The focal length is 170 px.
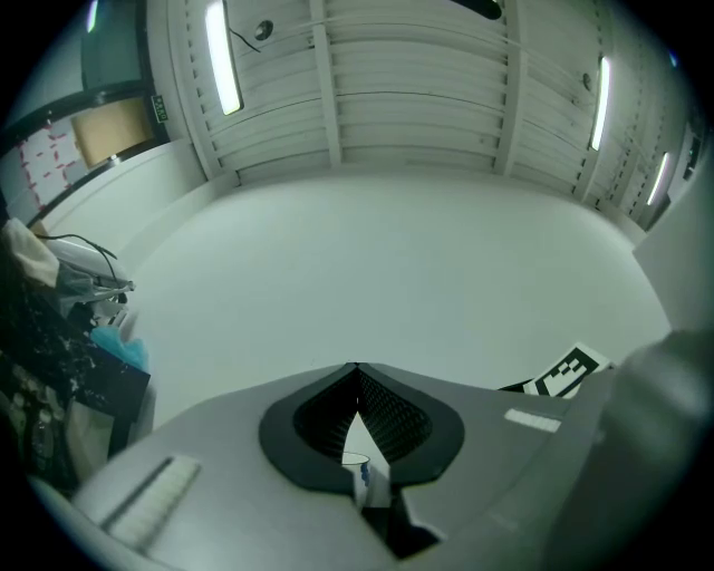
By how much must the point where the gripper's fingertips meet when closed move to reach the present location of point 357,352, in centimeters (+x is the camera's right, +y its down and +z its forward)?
(-0.7, 8.7, 21.2)

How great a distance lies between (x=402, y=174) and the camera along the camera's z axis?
120.0 centimetres

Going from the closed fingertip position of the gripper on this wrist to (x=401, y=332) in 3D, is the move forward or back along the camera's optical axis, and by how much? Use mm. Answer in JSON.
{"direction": "forward", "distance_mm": 235}

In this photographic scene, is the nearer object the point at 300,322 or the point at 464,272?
the point at 300,322

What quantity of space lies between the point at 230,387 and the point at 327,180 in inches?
54.82

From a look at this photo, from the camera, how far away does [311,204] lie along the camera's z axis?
0.866 metres

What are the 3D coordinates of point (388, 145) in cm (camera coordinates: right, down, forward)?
(33.5, -145.8, 147.7)

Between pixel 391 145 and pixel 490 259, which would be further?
pixel 391 145

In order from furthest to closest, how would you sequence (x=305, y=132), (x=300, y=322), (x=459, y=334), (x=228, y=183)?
(x=228, y=183)
(x=305, y=132)
(x=300, y=322)
(x=459, y=334)

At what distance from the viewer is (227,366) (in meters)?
0.307

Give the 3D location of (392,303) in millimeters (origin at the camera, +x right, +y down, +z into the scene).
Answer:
(84, 51, 398)

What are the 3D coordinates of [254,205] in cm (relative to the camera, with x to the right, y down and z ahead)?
(-70.9, -53.7, 100.6)

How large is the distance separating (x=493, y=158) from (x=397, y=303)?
2.375 metres

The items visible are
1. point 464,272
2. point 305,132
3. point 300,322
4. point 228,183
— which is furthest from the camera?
point 228,183

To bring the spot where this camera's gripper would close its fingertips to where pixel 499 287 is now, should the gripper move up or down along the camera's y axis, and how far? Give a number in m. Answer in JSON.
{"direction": "up", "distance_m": 0.041}

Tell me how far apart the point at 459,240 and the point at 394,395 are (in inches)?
25.34

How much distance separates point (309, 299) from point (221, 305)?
0.294 meters

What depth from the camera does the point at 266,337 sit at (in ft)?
1.172

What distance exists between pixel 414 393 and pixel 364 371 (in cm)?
3.8

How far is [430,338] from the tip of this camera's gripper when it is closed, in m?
0.270

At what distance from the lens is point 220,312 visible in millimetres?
413

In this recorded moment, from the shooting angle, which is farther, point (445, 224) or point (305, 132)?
point (305, 132)

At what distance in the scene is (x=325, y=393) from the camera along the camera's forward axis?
0.075 meters

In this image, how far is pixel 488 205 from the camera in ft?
2.563

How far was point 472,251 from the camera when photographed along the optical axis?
51.2 cm

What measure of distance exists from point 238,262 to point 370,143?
176.8cm

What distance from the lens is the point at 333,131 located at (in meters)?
1.299
